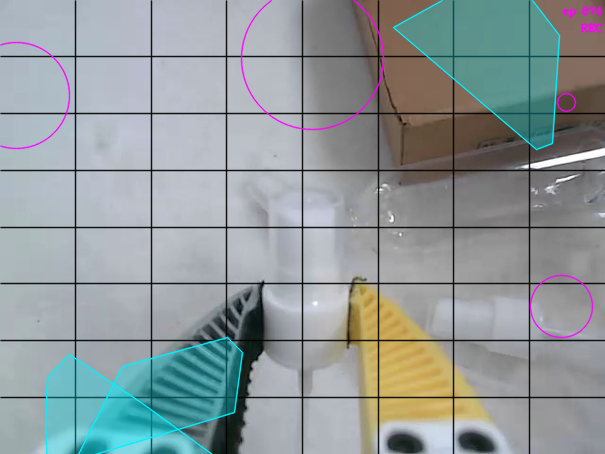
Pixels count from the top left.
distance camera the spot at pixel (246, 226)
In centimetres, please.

21.6 centimetres

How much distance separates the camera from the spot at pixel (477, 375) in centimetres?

16.9 centimetres

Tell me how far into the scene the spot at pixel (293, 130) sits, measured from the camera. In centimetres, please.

23.0 centimetres

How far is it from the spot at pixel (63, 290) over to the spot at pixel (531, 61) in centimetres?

25.8 centimetres

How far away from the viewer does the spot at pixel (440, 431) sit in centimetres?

7.7 centimetres

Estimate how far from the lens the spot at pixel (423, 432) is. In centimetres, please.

7.7 centimetres

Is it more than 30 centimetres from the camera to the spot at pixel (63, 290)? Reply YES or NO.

NO

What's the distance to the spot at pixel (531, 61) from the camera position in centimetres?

20.8 centimetres

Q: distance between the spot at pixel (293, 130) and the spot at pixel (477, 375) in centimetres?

14.4 centimetres

